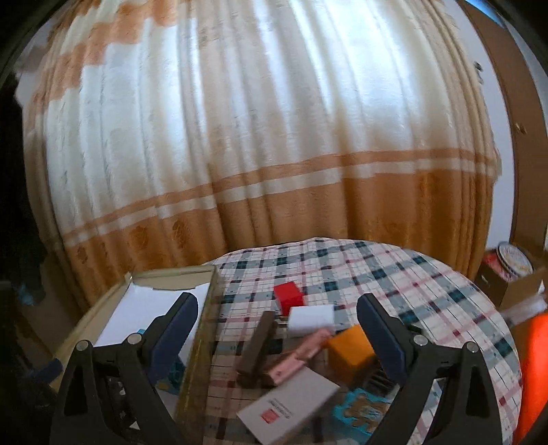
Input: Q: distance between the spot at pixel x=173, y=195 and the spot at pixel x=229, y=144? Measure in centimeters.
Output: 21.5 centimeters.
Input: how far away is the spot at pixel x=173, y=195 from the camera in this shot
Measure in centimeters.
Output: 53.6 centimeters.
Input: between the spot at pixel x=200, y=294 and the spot at pixel x=381, y=393 which is further from camera
Output: The spot at pixel x=200, y=294.
Input: Ranking the spot at pixel x=229, y=144 and the spot at pixel x=440, y=335 by distance from the camera, which comes out farther?
Output: The spot at pixel x=229, y=144.
Input: Which is closest to the camera between the spot at pixel x=283, y=208 and the spot at pixel x=297, y=404?
Output: The spot at pixel x=297, y=404.
